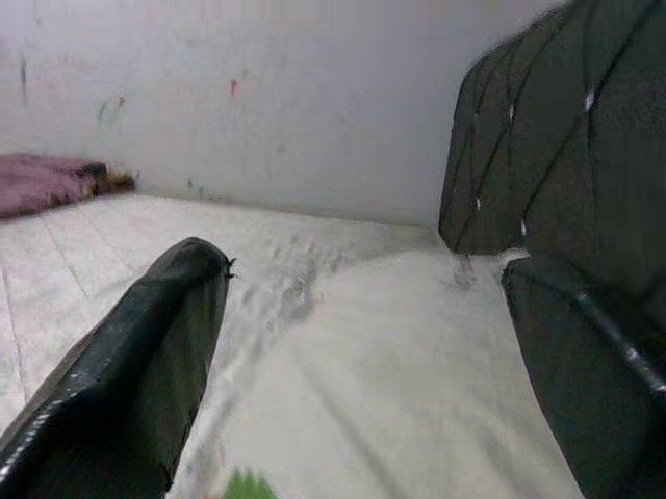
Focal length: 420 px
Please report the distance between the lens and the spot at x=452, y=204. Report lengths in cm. 115.0 cm.
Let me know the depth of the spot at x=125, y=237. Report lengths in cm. 98.5 cm.
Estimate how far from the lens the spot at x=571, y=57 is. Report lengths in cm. 55.6 cm.
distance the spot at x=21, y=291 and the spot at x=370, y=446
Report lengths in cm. 68.0 cm.
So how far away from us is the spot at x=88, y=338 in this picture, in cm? 6.3 cm.
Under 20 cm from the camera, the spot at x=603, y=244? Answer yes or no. No.
